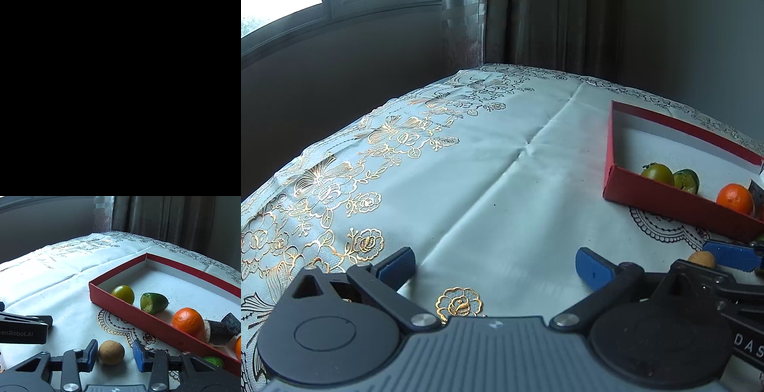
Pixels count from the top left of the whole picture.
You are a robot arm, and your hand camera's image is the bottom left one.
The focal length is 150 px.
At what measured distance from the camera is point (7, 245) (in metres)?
0.677

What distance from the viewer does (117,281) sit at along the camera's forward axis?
10.76 inches

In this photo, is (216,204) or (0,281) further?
(216,204)

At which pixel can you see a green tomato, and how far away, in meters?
(123, 294), 0.200 meters

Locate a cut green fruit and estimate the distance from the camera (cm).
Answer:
(153, 303), 19.5 cm

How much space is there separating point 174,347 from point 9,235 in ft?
3.151

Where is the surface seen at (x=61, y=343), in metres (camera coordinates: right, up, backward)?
(-0.070, -0.058, -0.162)

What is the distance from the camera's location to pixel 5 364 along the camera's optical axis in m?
0.117

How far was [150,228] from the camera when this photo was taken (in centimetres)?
79.6

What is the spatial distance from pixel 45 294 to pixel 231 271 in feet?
1.803

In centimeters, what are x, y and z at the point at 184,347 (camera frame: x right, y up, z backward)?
(7.4, -5.9, -15.3)

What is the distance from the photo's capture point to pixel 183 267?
0.299 m

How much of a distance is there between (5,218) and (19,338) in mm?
900

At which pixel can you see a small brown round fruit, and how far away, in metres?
(111,352), 0.138 metres

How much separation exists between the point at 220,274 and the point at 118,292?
0.341 metres

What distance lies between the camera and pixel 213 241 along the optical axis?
100.0 centimetres

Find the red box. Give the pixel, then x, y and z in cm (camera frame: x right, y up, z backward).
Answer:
(136, 314), at (2.0, -2.4, -17.7)

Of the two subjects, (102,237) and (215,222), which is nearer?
(102,237)

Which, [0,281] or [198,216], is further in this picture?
[198,216]

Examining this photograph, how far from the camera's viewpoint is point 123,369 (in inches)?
5.59

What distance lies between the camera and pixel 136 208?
26.48 inches
